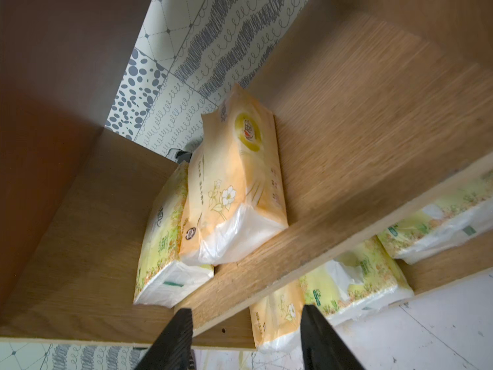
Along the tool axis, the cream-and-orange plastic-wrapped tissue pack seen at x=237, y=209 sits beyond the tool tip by 5.3 cm.
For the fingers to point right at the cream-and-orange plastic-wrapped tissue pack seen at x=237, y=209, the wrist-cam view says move up.
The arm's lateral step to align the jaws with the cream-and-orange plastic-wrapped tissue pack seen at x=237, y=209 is 0.5 cm to the left.
